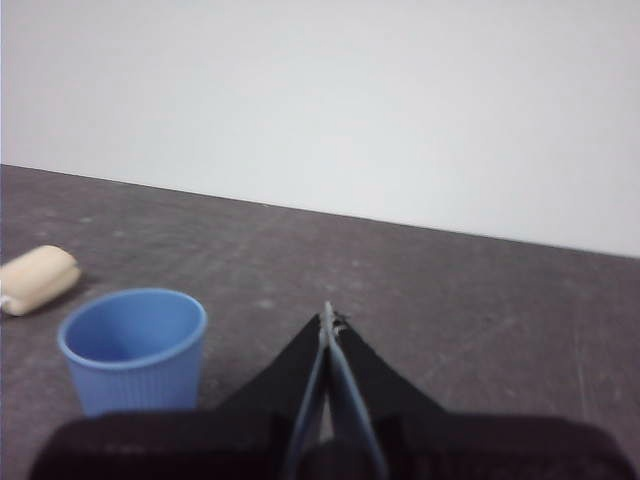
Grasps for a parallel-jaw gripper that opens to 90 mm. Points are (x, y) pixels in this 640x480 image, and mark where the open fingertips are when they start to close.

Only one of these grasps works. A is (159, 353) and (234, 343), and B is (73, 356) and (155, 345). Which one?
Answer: A

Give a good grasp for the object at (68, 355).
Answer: [[56, 392], [216, 365]]

